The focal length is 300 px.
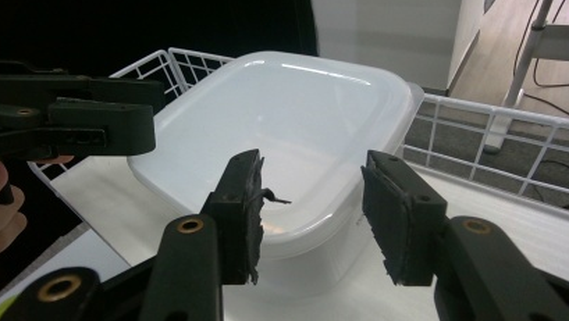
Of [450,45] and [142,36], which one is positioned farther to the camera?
[450,45]

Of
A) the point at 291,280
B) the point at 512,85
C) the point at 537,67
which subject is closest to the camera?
the point at 291,280

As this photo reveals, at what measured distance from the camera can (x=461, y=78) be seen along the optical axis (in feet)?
5.524

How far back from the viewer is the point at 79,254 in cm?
45.1

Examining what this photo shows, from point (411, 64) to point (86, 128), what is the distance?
169.7 cm

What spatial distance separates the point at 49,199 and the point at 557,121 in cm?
124.4

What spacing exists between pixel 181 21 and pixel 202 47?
0.141 m

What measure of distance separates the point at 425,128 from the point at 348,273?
1.491 m

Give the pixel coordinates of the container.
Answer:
(292, 109)

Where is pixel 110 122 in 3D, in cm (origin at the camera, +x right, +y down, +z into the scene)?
(-9.3, -2.0, 16.0)

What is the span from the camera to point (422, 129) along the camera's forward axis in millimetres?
1463

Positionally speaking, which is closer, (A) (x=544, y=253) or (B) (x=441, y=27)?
(A) (x=544, y=253)

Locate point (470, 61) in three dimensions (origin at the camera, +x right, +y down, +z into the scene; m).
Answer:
(1.121, -0.594, 1.790)

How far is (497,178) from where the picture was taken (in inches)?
45.95

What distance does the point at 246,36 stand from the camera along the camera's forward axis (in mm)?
1448

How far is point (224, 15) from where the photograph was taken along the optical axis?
1.339 meters

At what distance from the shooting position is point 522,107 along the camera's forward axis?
1452 mm

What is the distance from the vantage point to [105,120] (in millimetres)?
160
